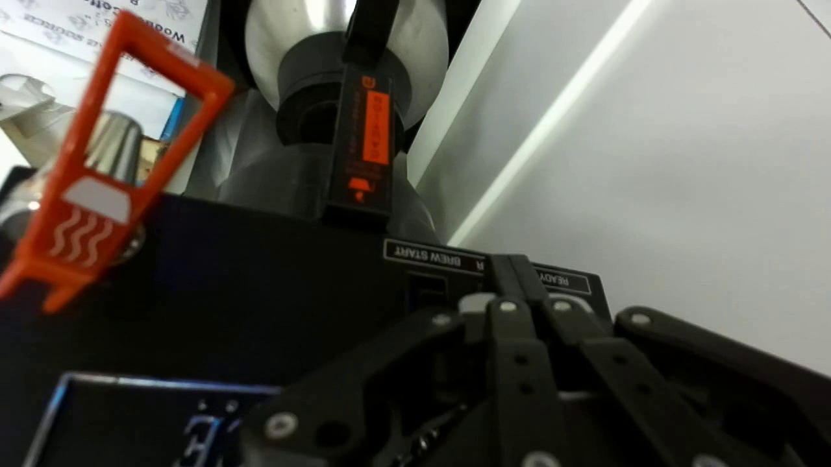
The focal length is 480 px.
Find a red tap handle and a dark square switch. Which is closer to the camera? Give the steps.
Red tap handle: pixel (91, 224), depth ≈ 9.7 cm
Dark square switch: pixel (426, 290), depth ≈ 16.9 cm
Comparison: 9.7 < 16.9
Closer: red tap handle
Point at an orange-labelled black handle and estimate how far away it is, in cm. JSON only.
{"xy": [361, 143], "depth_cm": 19.0}
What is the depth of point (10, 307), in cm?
11.9
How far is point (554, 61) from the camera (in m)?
0.387
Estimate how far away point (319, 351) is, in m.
0.142
